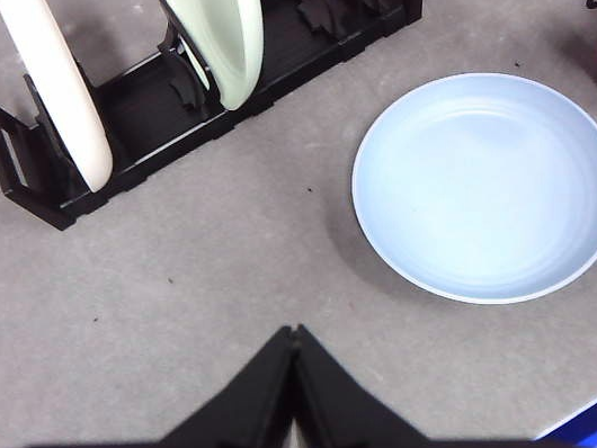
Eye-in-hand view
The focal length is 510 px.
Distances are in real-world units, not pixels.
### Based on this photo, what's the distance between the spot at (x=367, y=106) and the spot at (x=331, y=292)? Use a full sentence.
From the spot at (x=367, y=106) to the spot at (x=331, y=292) it is 7.1 in.

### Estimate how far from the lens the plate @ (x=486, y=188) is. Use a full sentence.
The range from the camera to the plate @ (x=486, y=188) is 16.7 in.

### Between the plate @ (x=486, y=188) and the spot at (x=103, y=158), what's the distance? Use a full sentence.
A straight line from the plate @ (x=486, y=188) to the spot at (x=103, y=158) would be 12.2 in long.

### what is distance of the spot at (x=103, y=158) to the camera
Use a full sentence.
Measured from the camera, the spot at (x=103, y=158) is 15.8 in away.

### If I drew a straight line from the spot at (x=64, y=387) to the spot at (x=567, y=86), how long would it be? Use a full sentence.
The estimated distance from the spot at (x=567, y=86) to the spot at (x=64, y=387) is 19.6 in.

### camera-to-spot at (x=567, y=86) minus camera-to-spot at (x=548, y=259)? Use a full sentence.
The front-to-back separation from the spot at (x=548, y=259) back to the spot at (x=567, y=86) is 2.4 in.

